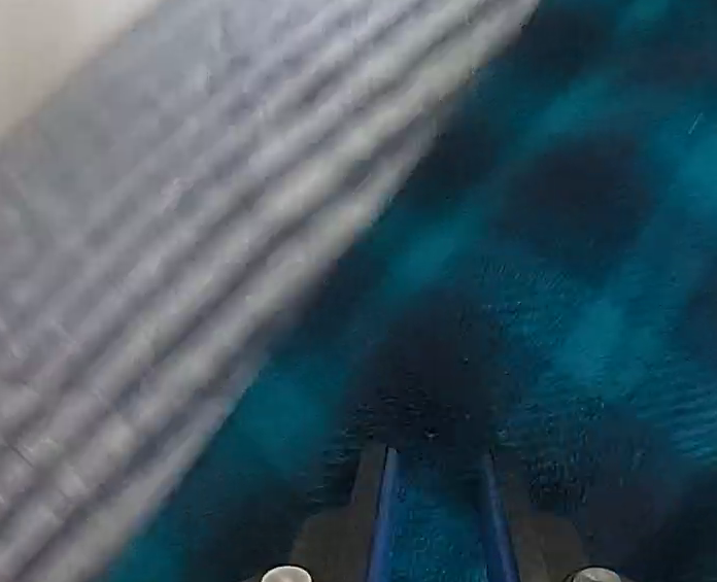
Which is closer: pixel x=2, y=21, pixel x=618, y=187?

Pixel x=618, y=187

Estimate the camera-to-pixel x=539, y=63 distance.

19.0 cm

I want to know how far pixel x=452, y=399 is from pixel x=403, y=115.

9.8 cm

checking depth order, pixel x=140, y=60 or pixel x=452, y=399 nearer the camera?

Pixel x=452, y=399

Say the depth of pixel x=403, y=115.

19.8 cm

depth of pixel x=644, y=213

14.8 cm

